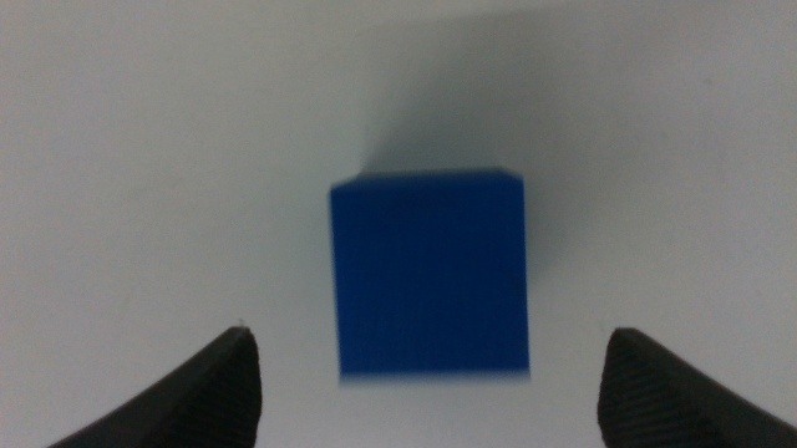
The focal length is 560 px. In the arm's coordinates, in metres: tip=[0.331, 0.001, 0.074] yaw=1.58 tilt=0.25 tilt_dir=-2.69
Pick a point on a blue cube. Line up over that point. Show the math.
Blue cube: at (430, 232)
Where the gripper would land: (435, 335)
Gap right in the picture ≈ -0.002 m
Gap up in the picture ≈ 0.026 m
Picture right, in the arm's axes = (cos(yaw), sin(yaw)) = (cos(1.58), sin(1.58)) = (-0.009, 1.000)
Picture up, in the arm's axes = (-sin(yaw), cos(yaw)) = (-1.000, -0.009)
Move = gap right · picture right + gap up · picture up = -0.002 · (-0.009, 1.000) + 0.026 · (-1.000, -0.009) = (-0.026, -0.002) m
New position = tip + move = (0.331, 0.001) + (-0.026, -0.002) = (0.305, -0.001) m
Length of the move = √((-0.026)² + (-0.002)²) = 0.026 m
Already lined up (within 0.02 m)? 0.026 ≥ 0.02, so no
